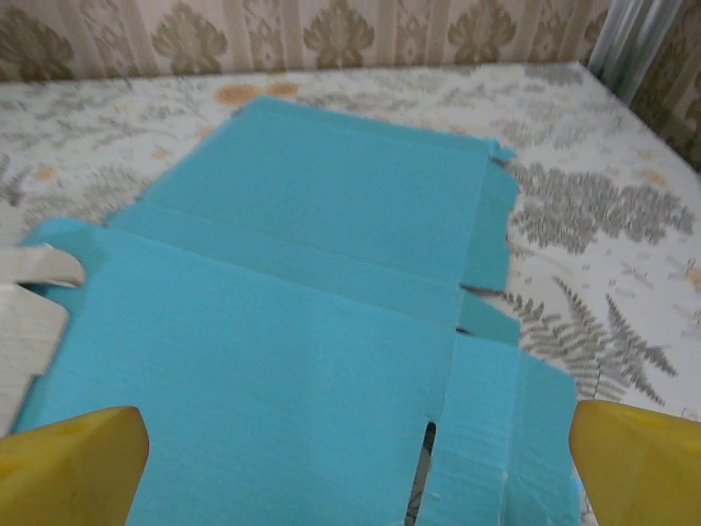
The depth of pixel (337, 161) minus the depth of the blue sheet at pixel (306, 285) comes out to 8 cm.
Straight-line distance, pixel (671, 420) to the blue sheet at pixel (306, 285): 16 cm.
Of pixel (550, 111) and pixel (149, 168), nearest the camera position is pixel (149, 168).
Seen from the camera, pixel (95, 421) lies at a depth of 8 cm.
